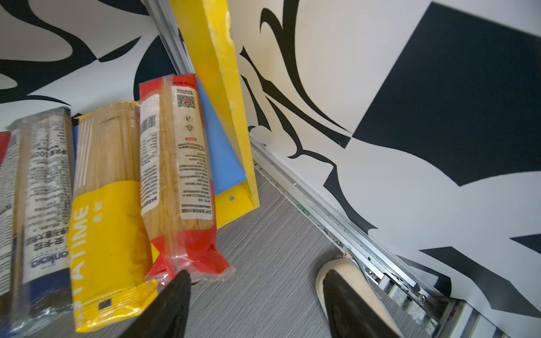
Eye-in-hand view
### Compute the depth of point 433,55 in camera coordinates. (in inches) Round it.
5in

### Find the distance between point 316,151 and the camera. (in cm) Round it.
32cm

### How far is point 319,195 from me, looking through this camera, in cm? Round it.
40cm

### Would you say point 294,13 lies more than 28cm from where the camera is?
No

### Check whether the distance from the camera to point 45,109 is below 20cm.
No

